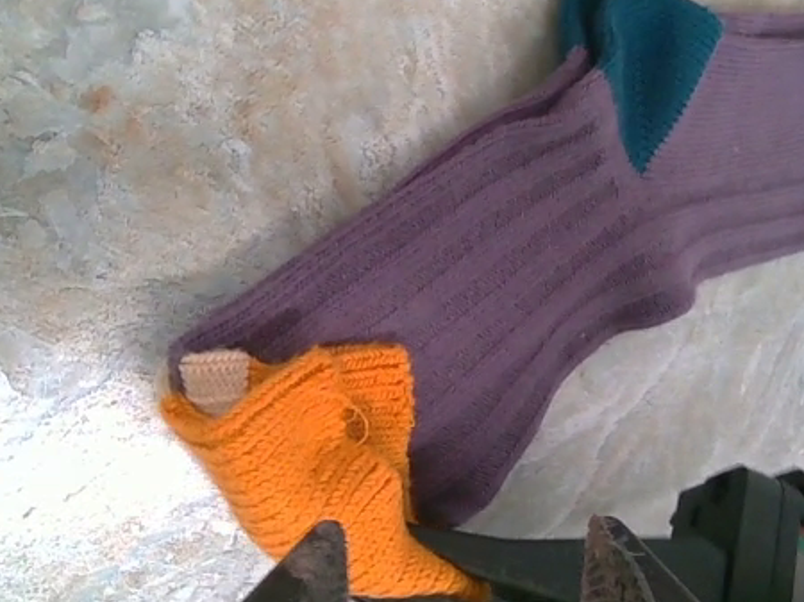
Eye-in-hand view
[INFO] fingertip-to-sock located at x=301, y=454 distance: 50 millimetres
